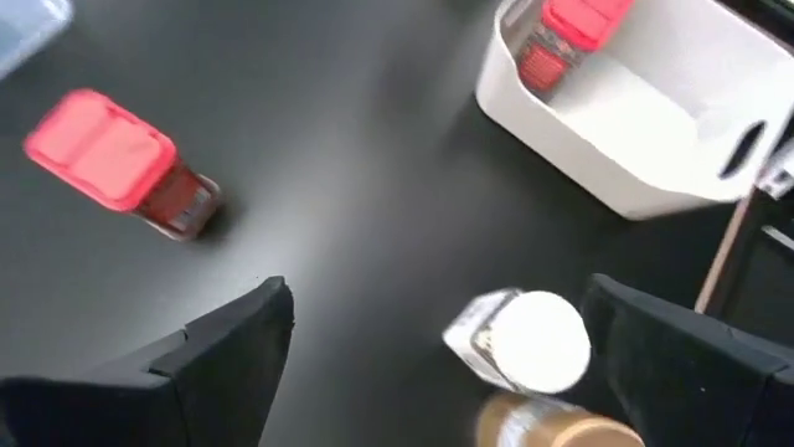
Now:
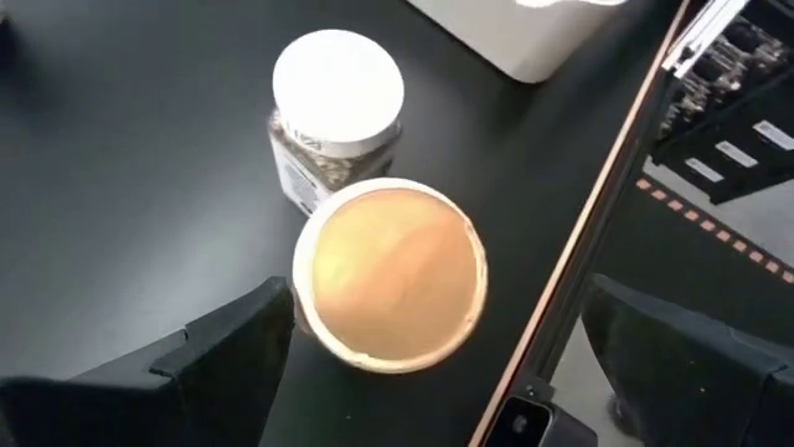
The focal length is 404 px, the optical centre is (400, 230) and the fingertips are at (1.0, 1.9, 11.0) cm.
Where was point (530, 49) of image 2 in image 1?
[643, 206]
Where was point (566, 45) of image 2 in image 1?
[670, 210]
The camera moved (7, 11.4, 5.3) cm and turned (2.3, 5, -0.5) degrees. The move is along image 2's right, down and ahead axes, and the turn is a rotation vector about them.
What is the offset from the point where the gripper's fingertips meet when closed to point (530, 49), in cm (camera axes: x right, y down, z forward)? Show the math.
In image 1: (643, 206)
Lens distortion: small
Without the rotation = (643, 206) rotated by (-2.3, -5, 0.5) degrees = (597, 225)
Shift in y = 225 - 49 = 176 px
Pixels from centre = 225 - 230 = -5 px
Depth = (focal length × move down - pixels from centre × move ahead) / shift = (404 × 11.4 - (-5) × 5.3) / 176 = (4605.6 - (-26.5)) / 176 = 4632.1 / 176 = 26.3 cm
Right of the camera ≈ 8.6 cm
Down from the camera ≈ -12.0 cm
From the fingertips = (right, down, depth) - fingertips = (8.6, -12.0, 26.3) - (1.0, 1.9, 11.0) = (7.6, -13.9, 15.3) cm
If I closed now, would that point be between the fingertips? no
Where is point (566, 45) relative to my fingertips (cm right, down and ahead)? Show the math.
In image 1: (670, 210)
Lens distortion: small
Without the rotation = (670, 210) rotated by (-2.3, -5, 0.5) degrees = (622, 229)
Shift in y = 229 - 45 = 184 px
Pixels from centre = 229 - 230 = -1 px
Depth = (focal length × move down - pixels from centre × move ahead) / shift = (404 × 11.4 - (-1) × 5.3) / 184 = (4605.6 - (-5.3)) / 184 = 4610.9 / 184 = 25.1 cm
Right of the camera = (x - centre x) × depth / focal length = (566 - 400) × 25.1 / 404 = 10.3 cm
Down from the camera = (y - centre y) × depth / focal length = (45 - 230) × 25.1 / 404 = -11.5 cm
From the fingertips = (right, down, depth) - fingertips = (10.3, -11.5, 25.1) - (1.0, 1.9, 11.0) = (9.3, -13.4, 14.1) cm
If I closed now, would that point be between the fingertips? no
